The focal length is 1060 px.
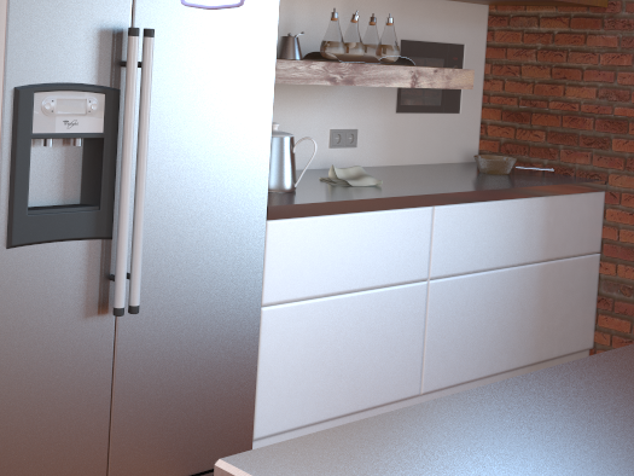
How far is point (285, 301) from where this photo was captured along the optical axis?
11.4ft

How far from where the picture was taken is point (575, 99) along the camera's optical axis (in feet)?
15.8

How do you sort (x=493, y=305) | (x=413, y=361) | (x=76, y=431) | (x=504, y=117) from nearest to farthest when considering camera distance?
(x=76, y=431), (x=413, y=361), (x=493, y=305), (x=504, y=117)

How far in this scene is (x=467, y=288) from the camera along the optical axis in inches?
163

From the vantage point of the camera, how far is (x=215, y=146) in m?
3.16

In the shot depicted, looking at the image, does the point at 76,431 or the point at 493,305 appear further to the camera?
the point at 493,305

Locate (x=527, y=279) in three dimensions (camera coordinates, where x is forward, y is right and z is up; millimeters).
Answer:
(4406, 861, -166)

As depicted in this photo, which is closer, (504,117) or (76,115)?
(76,115)

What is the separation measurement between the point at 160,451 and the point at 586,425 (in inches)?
79.2

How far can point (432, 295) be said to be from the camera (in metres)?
4.00

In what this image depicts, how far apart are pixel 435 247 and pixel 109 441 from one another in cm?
144

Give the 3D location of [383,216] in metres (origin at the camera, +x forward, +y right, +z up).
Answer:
(3.74, 0.23, 0.08)

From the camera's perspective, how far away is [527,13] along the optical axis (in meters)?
4.95

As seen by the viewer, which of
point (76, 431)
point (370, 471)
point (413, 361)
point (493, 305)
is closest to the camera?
point (370, 471)

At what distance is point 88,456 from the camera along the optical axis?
3.05 meters

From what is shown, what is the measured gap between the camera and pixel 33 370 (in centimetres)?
288

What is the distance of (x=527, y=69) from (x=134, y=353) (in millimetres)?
2650

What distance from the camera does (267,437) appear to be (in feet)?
11.7

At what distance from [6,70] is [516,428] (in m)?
1.76

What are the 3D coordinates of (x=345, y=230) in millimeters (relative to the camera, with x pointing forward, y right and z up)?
(3620, 98, 29)

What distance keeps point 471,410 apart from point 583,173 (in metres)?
3.53

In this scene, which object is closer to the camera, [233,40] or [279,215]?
[233,40]

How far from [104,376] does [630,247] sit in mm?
2576
